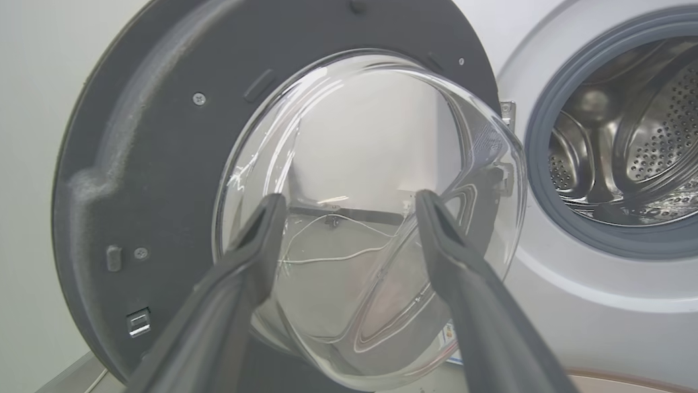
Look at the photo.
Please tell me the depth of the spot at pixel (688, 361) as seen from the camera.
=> 18.9 inches
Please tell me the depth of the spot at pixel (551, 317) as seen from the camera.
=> 21.4 inches
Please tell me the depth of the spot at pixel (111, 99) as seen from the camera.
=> 7.9 inches
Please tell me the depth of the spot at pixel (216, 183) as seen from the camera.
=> 9.4 inches
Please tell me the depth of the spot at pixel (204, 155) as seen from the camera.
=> 9.1 inches
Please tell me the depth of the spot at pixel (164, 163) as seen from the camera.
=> 8.6 inches
